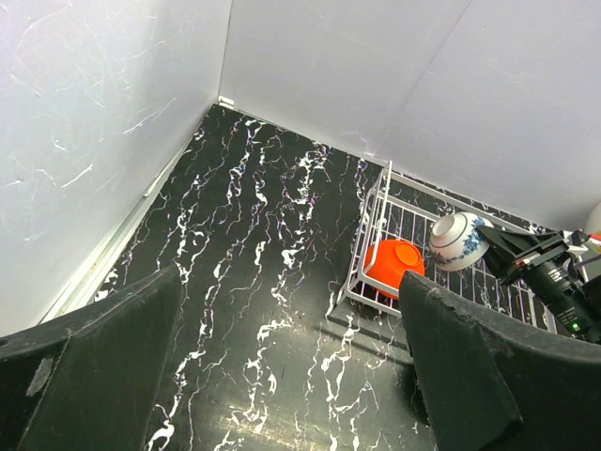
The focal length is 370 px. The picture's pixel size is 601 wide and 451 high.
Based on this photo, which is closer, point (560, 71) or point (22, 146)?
point (22, 146)

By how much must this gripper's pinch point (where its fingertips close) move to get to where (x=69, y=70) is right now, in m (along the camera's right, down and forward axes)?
(-0.230, -0.181, 0.226)

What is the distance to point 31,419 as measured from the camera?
62mm

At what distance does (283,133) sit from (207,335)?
506 mm

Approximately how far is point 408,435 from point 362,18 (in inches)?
28.40

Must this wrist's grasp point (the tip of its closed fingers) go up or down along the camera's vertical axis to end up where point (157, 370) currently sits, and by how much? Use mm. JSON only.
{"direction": "down", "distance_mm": 29}

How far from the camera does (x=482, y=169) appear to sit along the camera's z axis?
866 millimetres

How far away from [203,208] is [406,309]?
0.571 m

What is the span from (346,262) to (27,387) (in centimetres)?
64.4

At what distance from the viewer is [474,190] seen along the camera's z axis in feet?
2.987

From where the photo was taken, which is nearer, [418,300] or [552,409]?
[552,409]

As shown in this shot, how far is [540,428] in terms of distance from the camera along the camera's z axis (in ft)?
0.224

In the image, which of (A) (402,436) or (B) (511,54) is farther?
(B) (511,54)

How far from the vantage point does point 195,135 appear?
77.1 cm

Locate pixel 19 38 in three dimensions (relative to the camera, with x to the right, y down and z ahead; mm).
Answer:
(-229, -159, 304)

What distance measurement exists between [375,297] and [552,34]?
56.6 centimetres

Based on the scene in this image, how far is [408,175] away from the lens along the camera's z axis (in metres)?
0.908

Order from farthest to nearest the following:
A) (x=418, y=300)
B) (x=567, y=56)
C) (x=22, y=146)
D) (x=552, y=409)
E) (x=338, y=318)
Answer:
(x=567, y=56), (x=338, y=318), (x=22, y=146), (x=418, y=300), (x=552, y=409)

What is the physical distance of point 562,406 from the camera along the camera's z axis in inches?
2.43

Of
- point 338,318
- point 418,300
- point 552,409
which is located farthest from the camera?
point 338,318

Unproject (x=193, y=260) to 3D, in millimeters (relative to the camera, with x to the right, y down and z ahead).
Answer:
(-162, 53, 600)

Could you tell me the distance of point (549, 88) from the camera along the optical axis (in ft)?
2.334

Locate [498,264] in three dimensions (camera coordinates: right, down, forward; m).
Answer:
(0.334, 0.059, 0.596)

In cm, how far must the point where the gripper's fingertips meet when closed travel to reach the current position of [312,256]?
52.6

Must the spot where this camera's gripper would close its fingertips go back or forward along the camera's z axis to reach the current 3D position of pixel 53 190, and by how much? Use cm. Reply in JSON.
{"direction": "forward", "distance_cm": 28.0}

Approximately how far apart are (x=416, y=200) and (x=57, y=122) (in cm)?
71.4

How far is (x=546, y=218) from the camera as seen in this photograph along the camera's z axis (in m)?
0.928
